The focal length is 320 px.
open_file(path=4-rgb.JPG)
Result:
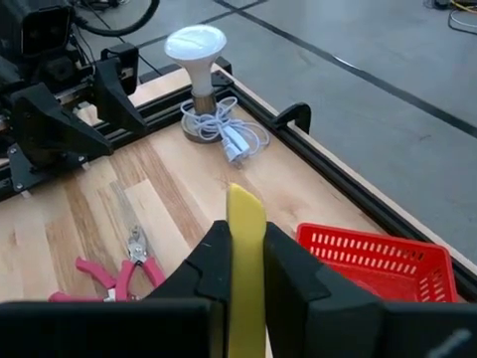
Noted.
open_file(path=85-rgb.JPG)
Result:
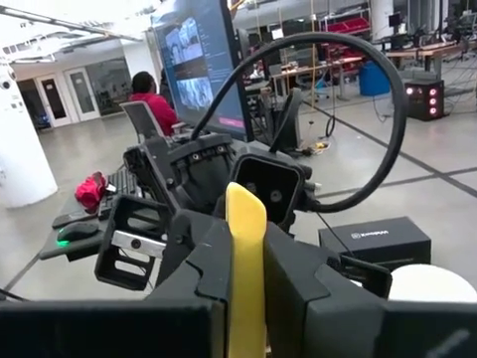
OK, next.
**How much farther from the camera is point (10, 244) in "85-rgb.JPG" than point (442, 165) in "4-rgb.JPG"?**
1.36 m

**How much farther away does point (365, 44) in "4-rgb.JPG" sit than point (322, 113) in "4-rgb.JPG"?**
around 0.52 m

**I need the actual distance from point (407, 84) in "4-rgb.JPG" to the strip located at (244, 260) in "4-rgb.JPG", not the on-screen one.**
around 2.37 m

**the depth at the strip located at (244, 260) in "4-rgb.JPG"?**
around 0.10 m

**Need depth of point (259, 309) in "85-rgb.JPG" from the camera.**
around 0.09 m

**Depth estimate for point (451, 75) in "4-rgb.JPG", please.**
around 2.15 m

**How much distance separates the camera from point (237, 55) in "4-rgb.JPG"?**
around 2.55 m

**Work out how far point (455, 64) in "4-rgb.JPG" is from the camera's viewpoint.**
around 2.23 m

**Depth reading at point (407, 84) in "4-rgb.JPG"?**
around 2.12 m

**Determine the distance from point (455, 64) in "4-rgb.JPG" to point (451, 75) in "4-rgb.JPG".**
around 0.14 m

